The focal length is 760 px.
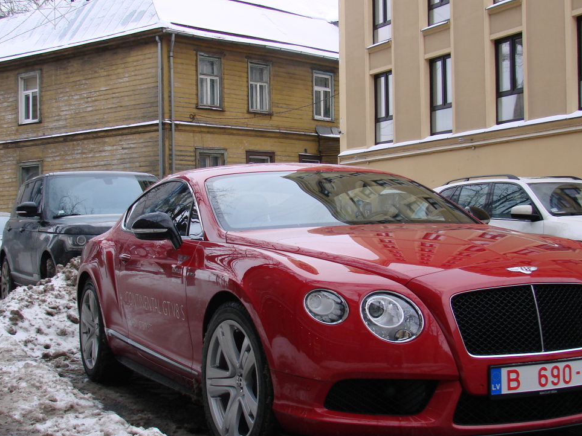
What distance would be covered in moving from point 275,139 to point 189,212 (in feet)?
81.0

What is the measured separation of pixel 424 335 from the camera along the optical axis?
3.06 meters

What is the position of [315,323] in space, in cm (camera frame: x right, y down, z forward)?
(10, 43, 311)

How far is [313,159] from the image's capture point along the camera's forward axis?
103 ft

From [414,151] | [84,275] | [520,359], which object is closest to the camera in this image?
[520,359]

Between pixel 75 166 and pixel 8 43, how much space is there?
24.9 ft

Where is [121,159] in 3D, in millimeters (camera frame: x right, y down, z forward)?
(-5919, -2040, 26539)

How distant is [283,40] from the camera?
2908 centimetres

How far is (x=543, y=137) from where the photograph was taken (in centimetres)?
1768

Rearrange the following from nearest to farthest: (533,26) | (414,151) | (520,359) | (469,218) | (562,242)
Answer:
1. (520,359)
2. (562,242)
3. (469,218)
4. (533,26)
5. (414,151)

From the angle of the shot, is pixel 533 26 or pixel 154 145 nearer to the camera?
pixel 533 26

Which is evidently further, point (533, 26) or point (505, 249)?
point (533, 26)

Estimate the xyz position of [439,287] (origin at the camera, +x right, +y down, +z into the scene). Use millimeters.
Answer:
(612, 285, 3146)

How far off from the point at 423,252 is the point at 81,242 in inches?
265

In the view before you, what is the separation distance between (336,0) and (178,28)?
13.4 m

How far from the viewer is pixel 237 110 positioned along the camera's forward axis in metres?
28.0

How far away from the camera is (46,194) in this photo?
1025 centimetres

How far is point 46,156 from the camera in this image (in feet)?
94.7

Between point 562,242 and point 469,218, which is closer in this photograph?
point 562,242

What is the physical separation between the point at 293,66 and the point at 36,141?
10.3 m

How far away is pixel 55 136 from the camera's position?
28.5 m

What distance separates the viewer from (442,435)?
3070 millimetres

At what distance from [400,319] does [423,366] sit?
0.68ft
